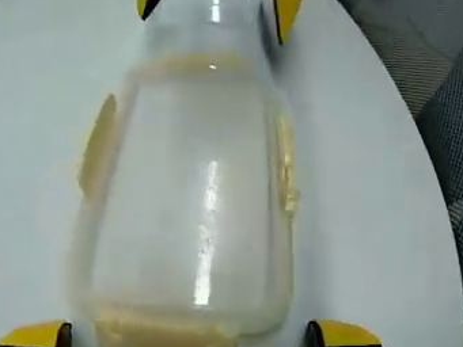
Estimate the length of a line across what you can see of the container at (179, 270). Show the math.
Real size ≈ 12.4 cm
Edge pixels: (86, 152), (292, 164)
Size in the image = √((292 − 86)² + (164 − 152)²) = 206 px
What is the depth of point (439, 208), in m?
0.143
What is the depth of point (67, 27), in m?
0.263
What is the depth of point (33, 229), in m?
0.147
